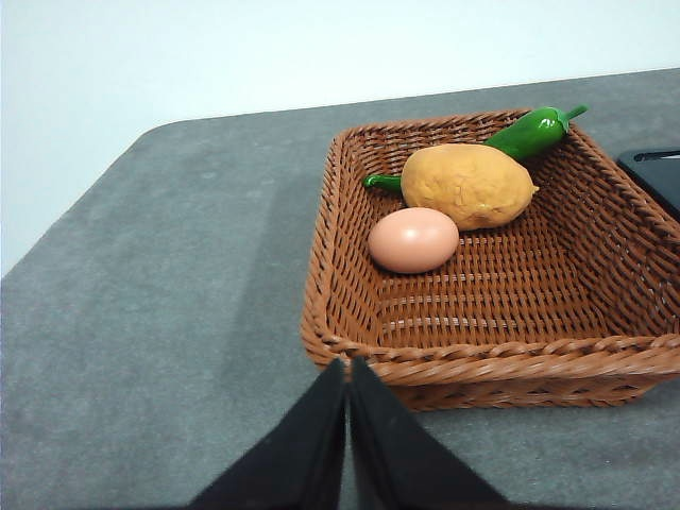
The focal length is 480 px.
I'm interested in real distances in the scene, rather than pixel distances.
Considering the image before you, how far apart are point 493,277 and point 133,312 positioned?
0.822 ft

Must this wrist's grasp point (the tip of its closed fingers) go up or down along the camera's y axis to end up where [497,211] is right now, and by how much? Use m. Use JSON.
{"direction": "up", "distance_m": 0.060}

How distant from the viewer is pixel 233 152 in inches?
23.44

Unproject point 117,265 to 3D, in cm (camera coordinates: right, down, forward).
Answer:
(-19.0, 0.8, 39.9)

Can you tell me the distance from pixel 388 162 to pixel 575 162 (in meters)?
0.156

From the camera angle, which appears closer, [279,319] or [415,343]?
[415,343]

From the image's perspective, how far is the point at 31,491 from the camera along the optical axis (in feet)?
0.769

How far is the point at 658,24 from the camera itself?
2.169 feet

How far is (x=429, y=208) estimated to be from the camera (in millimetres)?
323

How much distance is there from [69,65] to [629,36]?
30.35 inches

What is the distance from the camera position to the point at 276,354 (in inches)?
11.62

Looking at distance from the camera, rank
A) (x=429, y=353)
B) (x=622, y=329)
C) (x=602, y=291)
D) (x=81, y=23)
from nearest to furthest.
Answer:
1. (x=429, y=353)
2. (x=622, y=329)
3. (x=602, y=291)
4. (x=81, y=23)

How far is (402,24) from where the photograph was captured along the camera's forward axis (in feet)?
2.128

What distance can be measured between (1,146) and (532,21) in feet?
2.531

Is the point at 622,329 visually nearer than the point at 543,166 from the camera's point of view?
Yes

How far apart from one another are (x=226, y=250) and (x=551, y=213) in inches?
10.17

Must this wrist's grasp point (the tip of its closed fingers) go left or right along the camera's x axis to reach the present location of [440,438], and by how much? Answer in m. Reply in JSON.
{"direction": "right", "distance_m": 0.044}

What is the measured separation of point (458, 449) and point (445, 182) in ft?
0.580

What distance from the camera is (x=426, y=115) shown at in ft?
2.087

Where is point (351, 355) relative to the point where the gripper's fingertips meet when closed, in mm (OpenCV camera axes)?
(0, 12, 79)

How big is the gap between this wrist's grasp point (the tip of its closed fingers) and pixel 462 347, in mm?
87

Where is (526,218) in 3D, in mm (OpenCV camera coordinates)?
(138, -29, 376)

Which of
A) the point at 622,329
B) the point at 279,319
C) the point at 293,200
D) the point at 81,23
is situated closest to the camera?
the point at 622,329

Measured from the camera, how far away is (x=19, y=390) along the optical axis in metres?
0.292

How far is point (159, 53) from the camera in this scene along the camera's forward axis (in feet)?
2.160

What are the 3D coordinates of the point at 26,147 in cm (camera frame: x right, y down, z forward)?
(-47.3, -16.0, 71.2)

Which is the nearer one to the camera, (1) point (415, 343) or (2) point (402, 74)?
(1) point (415, 343)
